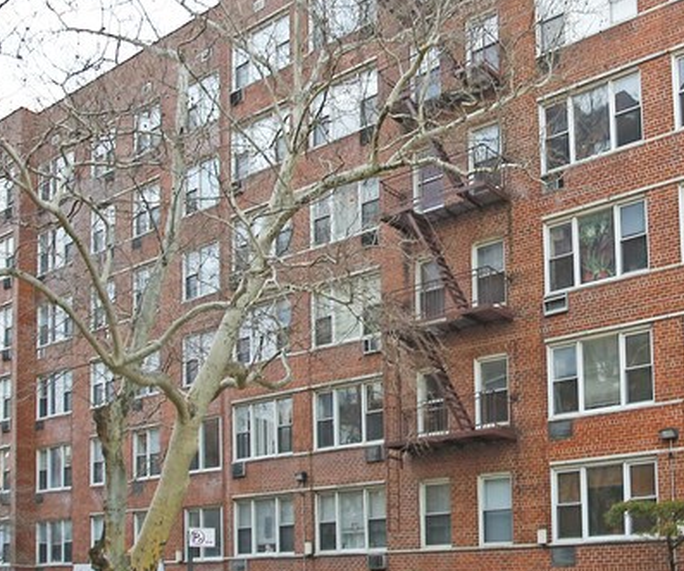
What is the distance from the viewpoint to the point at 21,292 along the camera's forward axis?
49948mm

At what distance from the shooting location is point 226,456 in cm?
3863

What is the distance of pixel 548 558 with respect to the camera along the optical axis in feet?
91.8

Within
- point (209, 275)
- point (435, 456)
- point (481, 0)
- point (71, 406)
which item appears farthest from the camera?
point (71, 406)

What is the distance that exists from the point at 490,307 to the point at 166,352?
987 centimetres

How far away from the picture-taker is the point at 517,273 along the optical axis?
29.5 m

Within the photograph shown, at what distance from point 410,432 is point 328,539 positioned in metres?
4.68

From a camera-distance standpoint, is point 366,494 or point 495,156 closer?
point 495,156

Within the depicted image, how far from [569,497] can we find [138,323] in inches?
381

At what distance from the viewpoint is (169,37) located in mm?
28497

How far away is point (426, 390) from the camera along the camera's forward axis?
31309 mm

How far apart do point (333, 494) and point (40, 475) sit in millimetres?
18134

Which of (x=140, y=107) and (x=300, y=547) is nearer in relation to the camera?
(x=140, y=107)

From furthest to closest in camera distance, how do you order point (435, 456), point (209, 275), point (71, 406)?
point (71, 406) → point (209, 275) → point (435, 456)

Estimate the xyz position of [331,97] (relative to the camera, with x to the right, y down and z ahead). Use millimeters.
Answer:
(-272, -4797, 34833)

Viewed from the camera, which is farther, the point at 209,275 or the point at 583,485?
the point at 209,275

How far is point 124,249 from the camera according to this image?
41.0 m

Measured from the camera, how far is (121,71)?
32755 mm

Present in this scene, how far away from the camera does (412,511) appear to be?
31.6m

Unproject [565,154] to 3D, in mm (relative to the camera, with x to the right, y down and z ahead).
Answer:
(4775, -2783, 28797)

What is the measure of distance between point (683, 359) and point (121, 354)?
10.6m

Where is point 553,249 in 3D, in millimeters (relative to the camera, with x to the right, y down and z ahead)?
(4526, -761, 28996)

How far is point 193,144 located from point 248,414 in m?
7.96
